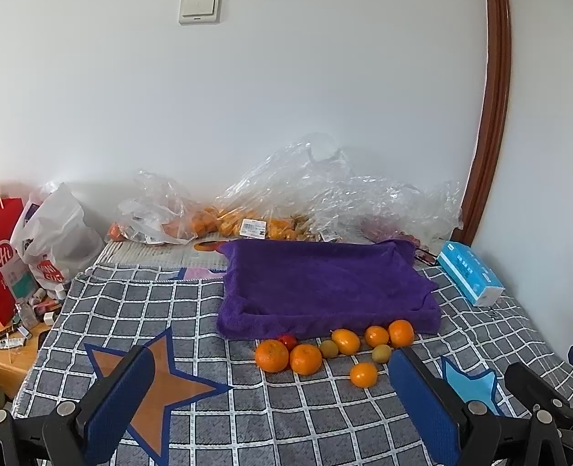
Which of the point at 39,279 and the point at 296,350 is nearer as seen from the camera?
the point at 296,350

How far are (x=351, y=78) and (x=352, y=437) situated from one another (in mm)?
673

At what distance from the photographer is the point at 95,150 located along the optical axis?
0.550 metres

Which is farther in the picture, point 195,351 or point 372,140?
point 372,140

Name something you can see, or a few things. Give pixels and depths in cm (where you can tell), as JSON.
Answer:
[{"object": "blue tissue pack", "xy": [471, 278], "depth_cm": 47.5}, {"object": "purple towel-lined tray", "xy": [323, 284], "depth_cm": 48.1}, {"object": "white bag", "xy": [59, 238], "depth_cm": 46.6}, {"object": "wooden nightstand", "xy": [4, 362]}]

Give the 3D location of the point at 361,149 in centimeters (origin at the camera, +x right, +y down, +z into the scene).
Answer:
(18.3, -20.8, 65.2)

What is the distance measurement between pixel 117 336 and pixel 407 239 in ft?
1.881

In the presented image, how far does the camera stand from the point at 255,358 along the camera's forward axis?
0.307m

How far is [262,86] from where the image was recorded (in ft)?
1.840

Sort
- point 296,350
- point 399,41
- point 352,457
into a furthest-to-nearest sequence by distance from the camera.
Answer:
1. point 399,41
2. point 296,350
3. point 352,457

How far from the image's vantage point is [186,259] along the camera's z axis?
1.644ft

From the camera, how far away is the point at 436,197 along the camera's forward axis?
0.653m

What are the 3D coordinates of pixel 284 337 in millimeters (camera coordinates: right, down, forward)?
(-1, 133, 343)

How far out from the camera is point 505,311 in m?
0.457

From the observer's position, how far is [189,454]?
7.73 inches

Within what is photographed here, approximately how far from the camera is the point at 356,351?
34.3cm

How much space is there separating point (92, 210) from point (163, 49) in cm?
43.9

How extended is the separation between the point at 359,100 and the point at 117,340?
2.208ft
